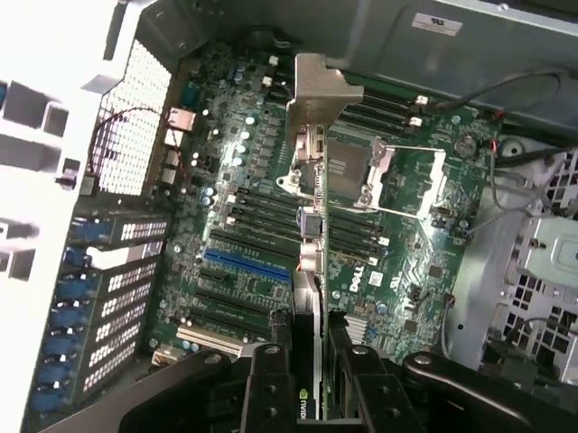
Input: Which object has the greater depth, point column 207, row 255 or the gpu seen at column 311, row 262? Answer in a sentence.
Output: Point column 207, row 255 is the farther one.
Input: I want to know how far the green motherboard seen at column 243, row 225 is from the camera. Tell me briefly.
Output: Roughly 35.1 centimeters from the viewpoint.
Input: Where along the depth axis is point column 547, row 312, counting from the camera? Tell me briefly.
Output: Roughly 30.2 centimeters.
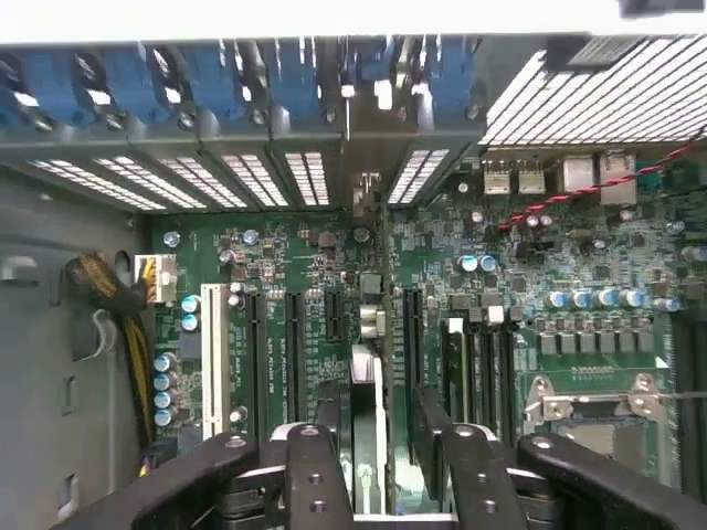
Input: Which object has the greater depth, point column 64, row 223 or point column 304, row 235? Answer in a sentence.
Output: Point column 304, row 235 is the farther one.
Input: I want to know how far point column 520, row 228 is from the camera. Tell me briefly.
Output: Roughly 23.1 centimeters from the viewpoint.
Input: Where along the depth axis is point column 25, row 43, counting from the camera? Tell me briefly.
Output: Roughly 8.3 centimeters.
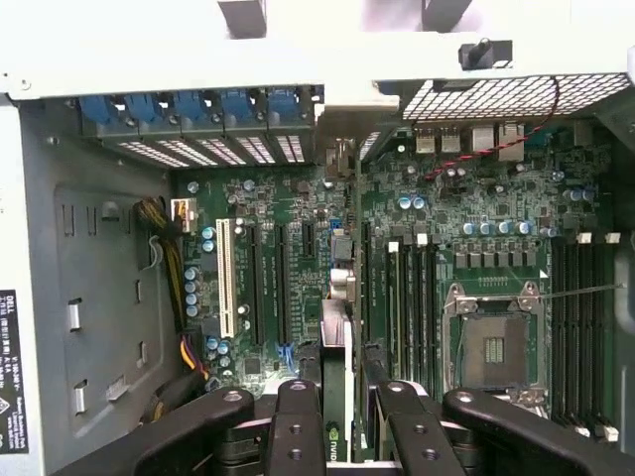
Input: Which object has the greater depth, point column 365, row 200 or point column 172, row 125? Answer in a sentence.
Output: Point column 365, row 200 is the farther one.
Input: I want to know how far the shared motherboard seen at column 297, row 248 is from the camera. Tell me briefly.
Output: Roughly 29.1 centimeters from the viewpoint.
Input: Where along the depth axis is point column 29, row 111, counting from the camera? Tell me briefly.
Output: Roughly 15.1 centimeters.
